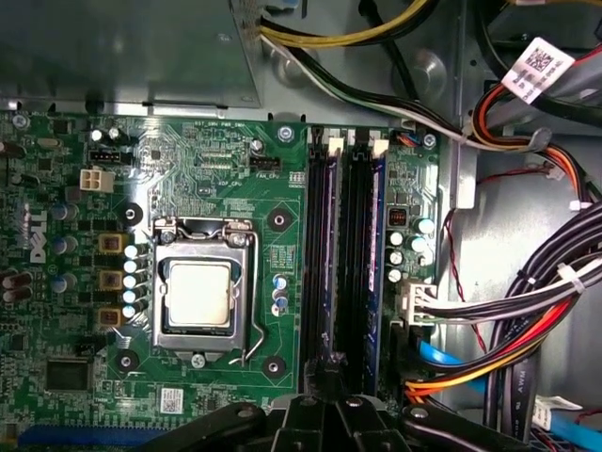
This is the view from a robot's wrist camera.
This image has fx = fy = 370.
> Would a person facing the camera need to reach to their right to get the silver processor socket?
Yes
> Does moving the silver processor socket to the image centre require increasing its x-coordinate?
Yes
